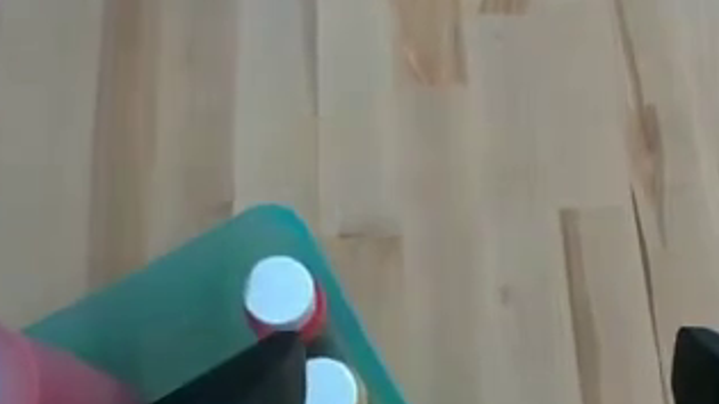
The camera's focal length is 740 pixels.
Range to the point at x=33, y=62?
447 mm.
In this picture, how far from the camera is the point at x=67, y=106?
436 mm.
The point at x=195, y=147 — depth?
425 mm.
